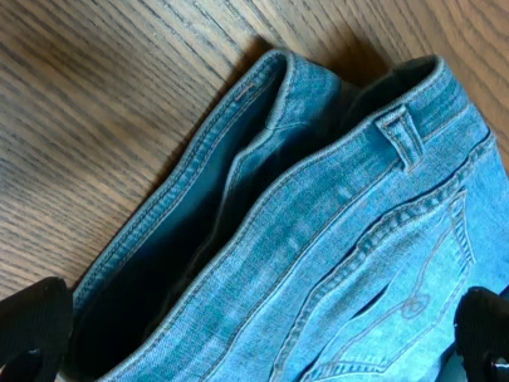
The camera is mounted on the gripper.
Compute the x-y correction (end-effector frame, no approach) needed to point the gripper at the back pocket. A rough figure will do. Don't use digits.
Right: sixty-six millimetres, down: one hundred nineteen millimetres.
How far off is the back pocket from whoever took this picture? A rough figure will do. Don't use digits.
Two hundred forty-six millimetres.
How much approach distance remains between the fingertips and the denim at [292, 264]? A rough figure will do. Don't use digits.
Sixty-nine millimetres.
How far left or right should I steer the arm to line up with the denim at [292, 264]? A rough figure will do. Don't use digits.
Right: twelve millimetres.
